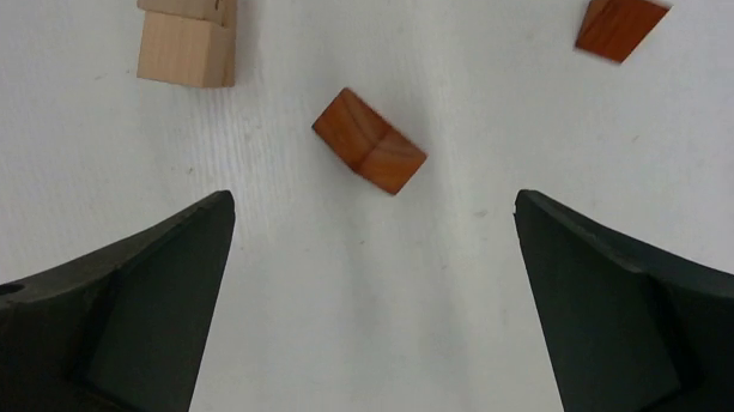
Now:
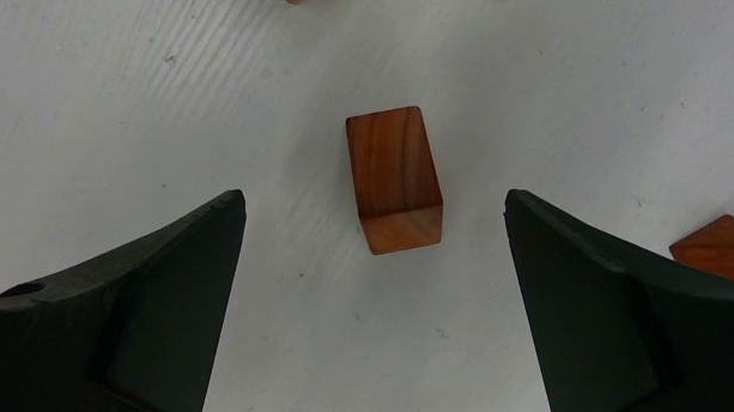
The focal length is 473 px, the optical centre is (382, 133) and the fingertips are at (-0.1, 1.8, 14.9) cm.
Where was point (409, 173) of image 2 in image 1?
[363, 126]
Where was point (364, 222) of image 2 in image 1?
[358, 172]
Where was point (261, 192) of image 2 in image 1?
[295, 208]
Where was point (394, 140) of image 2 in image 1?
[344, 115]
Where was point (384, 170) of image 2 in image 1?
[349, 136]
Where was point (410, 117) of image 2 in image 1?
[344, 97]
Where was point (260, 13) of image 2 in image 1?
[218, 105]
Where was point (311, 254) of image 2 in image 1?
[354, 223]
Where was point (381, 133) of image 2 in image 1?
[334, 118]
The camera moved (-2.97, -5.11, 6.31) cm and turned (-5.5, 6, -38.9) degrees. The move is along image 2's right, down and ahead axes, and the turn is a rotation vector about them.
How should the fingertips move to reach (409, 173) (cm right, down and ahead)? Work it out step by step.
Match in image 1: (363, 126)
Lens distortion: small
Without the rotation = (363, 126) rotated by (5.5, -6, 38.9) degrees = (340, 57)
Shift in y = 57 − 173 = -116 px
Pixels from centre = 57 − 133 = -76 px
Depth = (focal length × move down − pixels from centre × move ahead) / shift = (473 × (-5.11) − (-76) × 6.31) / (-116) = (-2417.03 − (-479.56)) / (-116) = -1937.47 / (-116) = 16.7 cm
Right of the camera = (x − centre x) × depth / focal length = (409 − 382) × 16.7 / 473 = 1.0 cm
Down from the camera = (y − centre y) × depth / focal length = (173 − 133) × 16.7 / 473 = 1.4 cm
From the fingertips = (right, down, depth) − fingertips = (1.0, 1.4, 16.7) − (-0.1, 1.8, 14.9) = (1.1, -0.4, 1.8) cm
Between the fingers? maybe
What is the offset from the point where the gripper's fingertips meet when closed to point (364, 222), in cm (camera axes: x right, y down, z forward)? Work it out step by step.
Match in image 1: (358, 172)
Lens distortion: small
Without the rotation = (358, 172) rotated by (5.5, -6, 38.9) degrees = (307, 90)
Shift in y = 90 − 222 = -132 px
Pixels from centre = 90 − 133 = -43 px
Depth = (focal length × move down − pixels from centre × move ahead) / shift = (473 × (-5.11) − (-43) × 6.31) / (-132) = (-2417.03 − (-271.33)) / (-132) = -2145.7 / (-132) = 16.3 cm
Right of the camera = (x − centre x) × depth / focal length = (364 − 382) × 16.3 / 473 = -0.6 cm
Down from the camera = (y − centre y) × depth / focal length = (222 − 133) × 16.3 / 473 = 3.1 cm
From the fingertips = (right, down, depth) − fingertips = (-0.6, 3.1, 16.3) − (-0.1, 1.8, 14.9) = (-0.5, 1.3, 1.4) cm
Between the fingers? no
